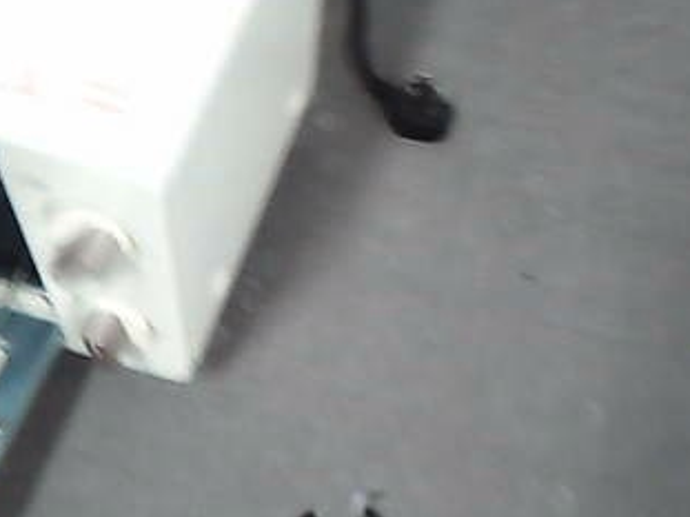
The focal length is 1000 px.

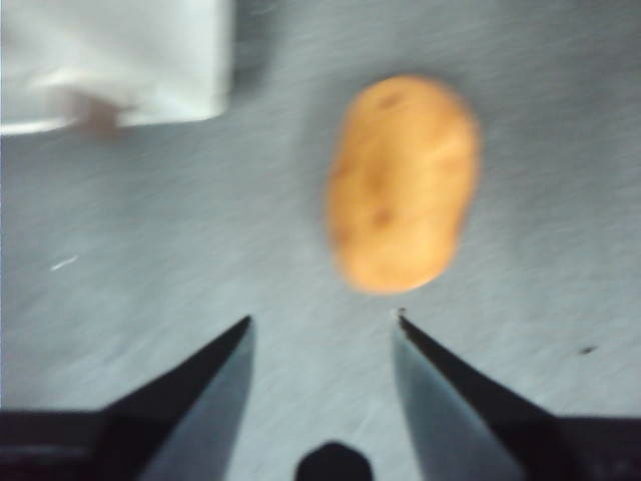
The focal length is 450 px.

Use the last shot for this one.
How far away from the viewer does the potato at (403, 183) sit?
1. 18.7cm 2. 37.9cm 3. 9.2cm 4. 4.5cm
1

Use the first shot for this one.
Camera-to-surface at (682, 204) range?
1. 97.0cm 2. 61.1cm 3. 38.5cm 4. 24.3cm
2

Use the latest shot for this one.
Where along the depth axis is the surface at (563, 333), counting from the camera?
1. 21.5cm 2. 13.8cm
1

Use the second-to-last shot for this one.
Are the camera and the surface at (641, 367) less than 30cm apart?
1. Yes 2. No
2

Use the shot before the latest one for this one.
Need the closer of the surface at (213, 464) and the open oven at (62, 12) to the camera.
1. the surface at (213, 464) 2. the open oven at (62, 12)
2

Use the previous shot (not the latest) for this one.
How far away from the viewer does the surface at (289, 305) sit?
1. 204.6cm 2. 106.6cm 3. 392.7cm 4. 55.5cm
4

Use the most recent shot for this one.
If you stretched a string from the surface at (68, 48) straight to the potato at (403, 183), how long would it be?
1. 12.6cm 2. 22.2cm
1

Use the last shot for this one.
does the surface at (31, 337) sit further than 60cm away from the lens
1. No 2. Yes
1

